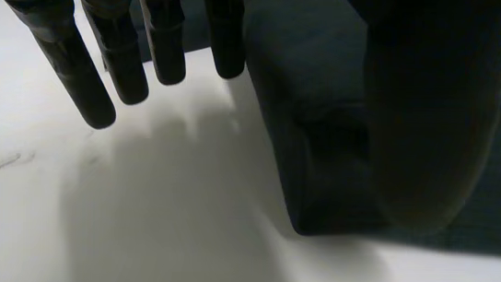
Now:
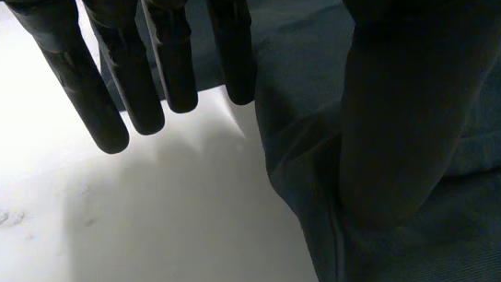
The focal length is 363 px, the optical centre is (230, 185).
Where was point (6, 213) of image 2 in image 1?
[19, 153]
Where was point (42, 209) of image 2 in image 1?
[50, 151]
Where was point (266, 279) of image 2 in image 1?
[245, 208]
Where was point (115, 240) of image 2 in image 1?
[116, 176]
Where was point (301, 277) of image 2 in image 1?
[275, 207]
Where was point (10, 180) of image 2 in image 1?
[20, 126]
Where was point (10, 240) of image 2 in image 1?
[22, 176]
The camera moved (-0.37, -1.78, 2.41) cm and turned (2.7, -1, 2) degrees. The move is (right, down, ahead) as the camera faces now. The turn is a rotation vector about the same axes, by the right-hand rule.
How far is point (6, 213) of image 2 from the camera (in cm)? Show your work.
In image 1: (19, 153)
Lens distortion: small
Without the rotation = (19, 153) rotated by (-2.7, 1, -2) degrees = (27, 178)
Shift in y = 178 - 213 = -35 px
Pixels from centre = 178 - 185 = -7 px
Depth = (focal length · move down - pixels from centre · move ahead) / shift = (363 · (-1.78) - (-7) · 2.41) / (-35) = (-646.14 - (-16.87)) / (-35) = -629.27 / (-35) = 18.0 cm
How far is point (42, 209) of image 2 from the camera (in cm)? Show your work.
In image 1: (50, 151)
Lens distortion: small
Without the rotation = (50, 151) rotated by (-2.7, 1, -2) degrees = (58, 175)
Shift in y = 175 - 209 = -34 px
Pixels from centre = 175 - 185 = -10 px
Depth = (focal length · move down - pixels from centre · move ahead) / shift = (363 · (-1.78) - (-10) · 2.41) / (-34) = (-646.14 - (-24.1)) / (-34) = -622.04 / (-34) = 18.3 cm
